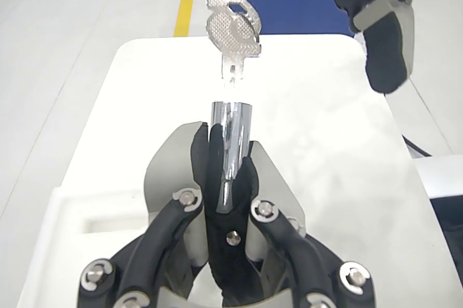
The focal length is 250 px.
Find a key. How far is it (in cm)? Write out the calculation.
Location: (233, 31)
Opposite edges: (208, 37), (259, 37)
Size in pixels = 259 - 208 = 51 px
Physical size ~ 2.4 cm
Depth = focal length * physical size / size in pixels = 250 * 2.4 / 51 = 11.8 cm
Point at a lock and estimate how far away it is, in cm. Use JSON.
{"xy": [232, 127], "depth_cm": 10.8}
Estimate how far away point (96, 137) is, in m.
0.470
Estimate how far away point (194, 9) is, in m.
1.843
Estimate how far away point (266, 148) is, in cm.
44.3
